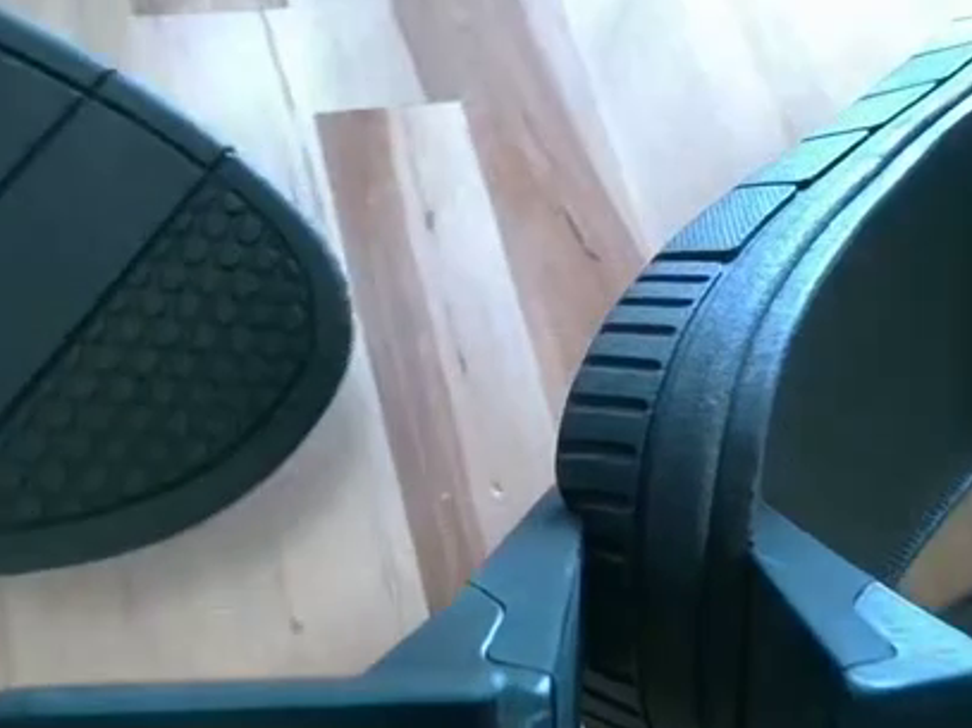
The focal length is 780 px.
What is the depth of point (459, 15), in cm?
25.0
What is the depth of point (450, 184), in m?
0.23
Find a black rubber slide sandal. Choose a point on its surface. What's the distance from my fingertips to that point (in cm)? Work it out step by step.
Where the fingertips would meet: pixel (653, 519), depth ≈ 10.9 cm
Black rubber slide sandal: pixel (80, 325), depth ≈ 14.7 cm
Forward = object depth − fingertip depth = 14.7 − 10.9 = 3.8 cm
Right of the fingertips ≈ -10.6 cm
Down from the fingertips ≈ -3.0 cm
Straight-line distance = √(forward² + right² + down²) = √(3.8² + (-10.6)² + (-3.0)²) = 11.7 cm
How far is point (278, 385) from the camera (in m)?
0.16
